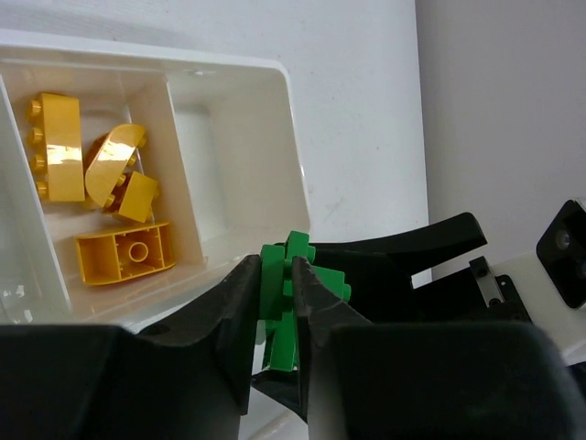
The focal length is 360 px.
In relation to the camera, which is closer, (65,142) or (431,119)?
(65,142)

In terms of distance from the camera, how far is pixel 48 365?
0.031 metres

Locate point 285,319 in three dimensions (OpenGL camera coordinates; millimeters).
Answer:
(-4, -40, -151)

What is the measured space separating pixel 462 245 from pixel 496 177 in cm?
53.0

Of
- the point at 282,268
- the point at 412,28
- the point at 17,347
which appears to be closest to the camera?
the point at 17,347

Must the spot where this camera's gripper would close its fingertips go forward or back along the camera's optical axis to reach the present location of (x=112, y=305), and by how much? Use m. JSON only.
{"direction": "forward", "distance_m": 0.052}

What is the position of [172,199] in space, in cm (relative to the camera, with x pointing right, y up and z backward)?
(-8.7, 1.8, -25.3)

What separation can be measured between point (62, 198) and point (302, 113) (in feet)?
0.937

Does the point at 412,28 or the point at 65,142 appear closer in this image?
the point at 65,142

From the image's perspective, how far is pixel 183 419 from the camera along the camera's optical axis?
0.175 feet

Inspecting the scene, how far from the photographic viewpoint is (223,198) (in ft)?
1.111

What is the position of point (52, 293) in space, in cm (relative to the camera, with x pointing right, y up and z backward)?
(-14.0, -3.9, -20.5)

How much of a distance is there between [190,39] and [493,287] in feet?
1.009

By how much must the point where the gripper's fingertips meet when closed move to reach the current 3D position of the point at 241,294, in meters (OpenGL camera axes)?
(-0.009, -0.003, 0.050)

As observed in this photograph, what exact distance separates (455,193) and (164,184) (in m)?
0.599

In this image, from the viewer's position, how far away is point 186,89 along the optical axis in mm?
259

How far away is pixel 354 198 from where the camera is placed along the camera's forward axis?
0.508m

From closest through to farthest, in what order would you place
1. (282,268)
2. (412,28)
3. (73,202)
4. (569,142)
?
(282,268) → (73,202) → (569,142) → (412,28)

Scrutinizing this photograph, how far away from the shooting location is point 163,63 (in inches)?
8.15

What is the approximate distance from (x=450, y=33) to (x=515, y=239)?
39.8cm

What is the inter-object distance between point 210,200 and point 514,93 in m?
0.569

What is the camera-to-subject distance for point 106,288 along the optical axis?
232mm

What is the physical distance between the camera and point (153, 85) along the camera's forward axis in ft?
0.767

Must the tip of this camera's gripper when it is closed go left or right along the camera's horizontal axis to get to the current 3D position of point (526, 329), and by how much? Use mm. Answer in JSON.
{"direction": "right", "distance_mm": 28}

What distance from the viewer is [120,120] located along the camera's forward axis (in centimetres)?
26.8

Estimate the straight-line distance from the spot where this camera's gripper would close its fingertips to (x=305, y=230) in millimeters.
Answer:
145

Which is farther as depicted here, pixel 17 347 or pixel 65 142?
pixel 65 142
